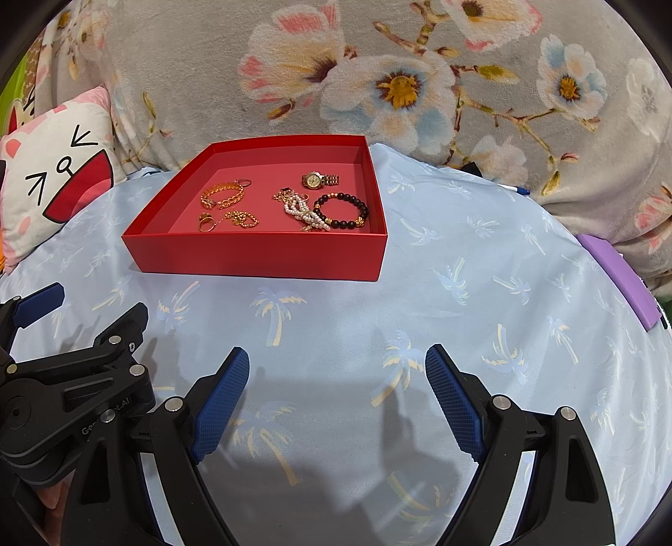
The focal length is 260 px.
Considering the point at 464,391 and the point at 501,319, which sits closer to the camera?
the point at 464,391

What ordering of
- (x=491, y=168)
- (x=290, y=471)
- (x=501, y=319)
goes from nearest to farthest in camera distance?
(x=290, y=471) → (x=501, y=319) → (x=491, y=168)

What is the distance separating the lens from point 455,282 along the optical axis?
0.723 ft

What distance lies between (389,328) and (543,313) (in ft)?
0.537

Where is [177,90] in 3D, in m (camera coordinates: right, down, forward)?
(-0.299, -0.360, 0.315)

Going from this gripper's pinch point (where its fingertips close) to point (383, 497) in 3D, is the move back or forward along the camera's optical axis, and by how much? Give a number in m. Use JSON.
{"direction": "back", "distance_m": 0.032}

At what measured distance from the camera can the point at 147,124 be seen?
1.196 feet

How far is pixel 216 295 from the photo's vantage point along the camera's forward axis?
0.650 feet

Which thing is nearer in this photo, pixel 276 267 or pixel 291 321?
pixel 291 321

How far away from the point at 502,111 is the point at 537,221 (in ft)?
0.635

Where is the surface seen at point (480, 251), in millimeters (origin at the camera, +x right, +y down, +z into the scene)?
(154, -33, 250)

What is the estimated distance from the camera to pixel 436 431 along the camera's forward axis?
0.410 ft

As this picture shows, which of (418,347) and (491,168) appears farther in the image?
(491,168)

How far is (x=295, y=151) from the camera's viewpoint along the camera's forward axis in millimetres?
356

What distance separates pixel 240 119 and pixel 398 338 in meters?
0.448

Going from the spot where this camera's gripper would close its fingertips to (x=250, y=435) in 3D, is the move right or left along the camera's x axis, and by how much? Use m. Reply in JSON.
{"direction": "left", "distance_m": 0.049}

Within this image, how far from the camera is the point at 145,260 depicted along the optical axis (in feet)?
0.655

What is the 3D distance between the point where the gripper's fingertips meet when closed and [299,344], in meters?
0.049

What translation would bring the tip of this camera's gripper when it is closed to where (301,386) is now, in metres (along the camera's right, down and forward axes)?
(-0.023, 0.026, 0.018)

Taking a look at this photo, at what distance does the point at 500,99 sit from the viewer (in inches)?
10.98

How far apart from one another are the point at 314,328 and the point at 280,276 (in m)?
0.060

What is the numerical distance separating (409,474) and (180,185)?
0.370 metres

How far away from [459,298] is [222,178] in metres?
0.355

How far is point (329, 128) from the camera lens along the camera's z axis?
0.391 m

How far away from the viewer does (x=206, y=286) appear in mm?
205

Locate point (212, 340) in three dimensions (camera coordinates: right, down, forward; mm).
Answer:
(-88, 41, 166)

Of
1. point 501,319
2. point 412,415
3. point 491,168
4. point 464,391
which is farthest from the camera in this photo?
point 491,168
